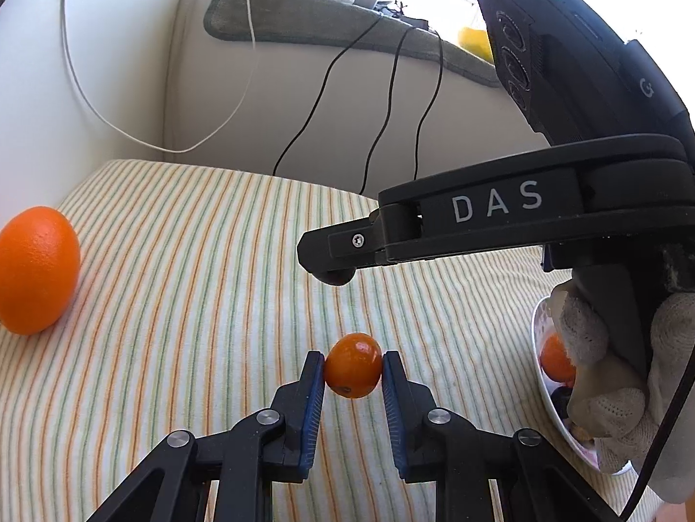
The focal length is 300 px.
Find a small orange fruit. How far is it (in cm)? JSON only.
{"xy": [353, 371], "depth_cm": 11.6}
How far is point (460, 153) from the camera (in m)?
0.416
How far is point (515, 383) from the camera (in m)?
0.191
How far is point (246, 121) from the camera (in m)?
0.336
